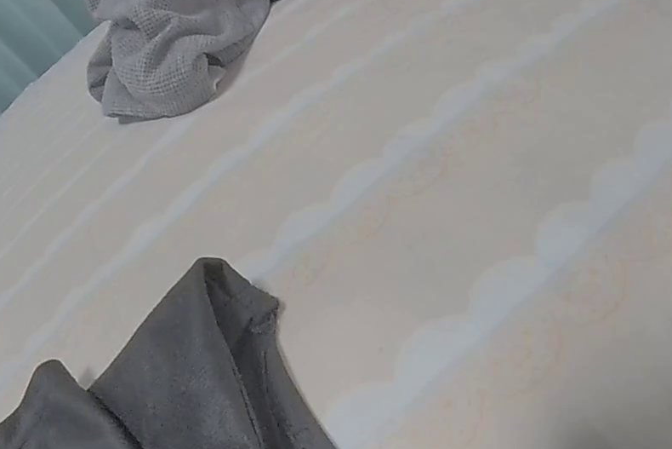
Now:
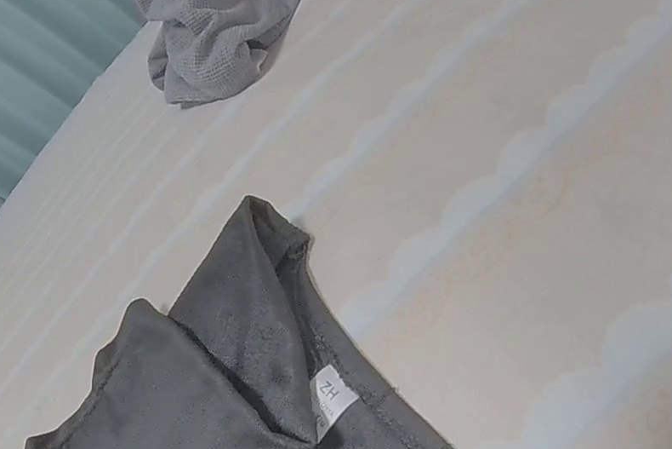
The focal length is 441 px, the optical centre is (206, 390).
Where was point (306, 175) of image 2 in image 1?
[276, 220]
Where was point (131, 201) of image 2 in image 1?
[51, 224]
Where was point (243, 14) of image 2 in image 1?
[205, 24]
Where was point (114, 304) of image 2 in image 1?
[21, 353]
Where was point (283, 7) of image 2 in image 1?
[248, 23]
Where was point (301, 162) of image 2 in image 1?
[269, 202]
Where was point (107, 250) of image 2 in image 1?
[18, 281]
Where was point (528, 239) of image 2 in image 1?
[583, 350]
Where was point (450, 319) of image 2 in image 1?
out of view
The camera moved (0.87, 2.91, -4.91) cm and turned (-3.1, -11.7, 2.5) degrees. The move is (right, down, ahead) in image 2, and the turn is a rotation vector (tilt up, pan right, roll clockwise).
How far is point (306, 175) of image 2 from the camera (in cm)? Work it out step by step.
In image 1: (276, 220)
Lens distortion: too large to triangulate
Estimated depth: about 21.1 cm
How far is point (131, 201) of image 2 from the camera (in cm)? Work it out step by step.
In image 1: (51, 224)
Lens distortion: too large to triangulate
Estimated depth: about 36.9 cm
